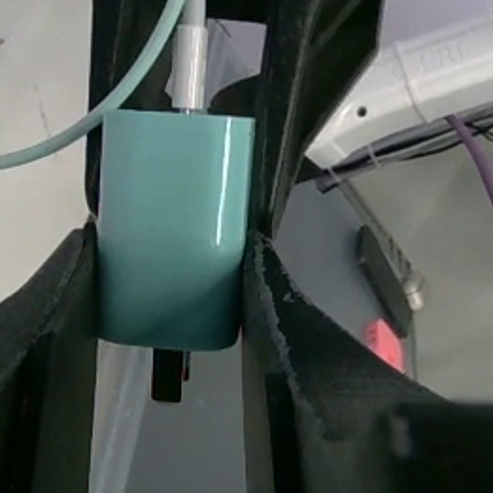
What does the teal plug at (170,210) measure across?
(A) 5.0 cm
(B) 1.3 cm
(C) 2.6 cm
C
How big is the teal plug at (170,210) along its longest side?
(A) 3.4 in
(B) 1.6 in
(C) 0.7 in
B
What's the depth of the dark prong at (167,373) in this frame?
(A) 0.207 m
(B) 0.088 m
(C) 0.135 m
C
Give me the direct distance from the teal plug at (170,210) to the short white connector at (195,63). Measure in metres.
0.030 m
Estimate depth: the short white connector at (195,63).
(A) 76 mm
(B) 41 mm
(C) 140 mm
C
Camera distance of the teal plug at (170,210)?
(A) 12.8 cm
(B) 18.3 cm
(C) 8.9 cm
A
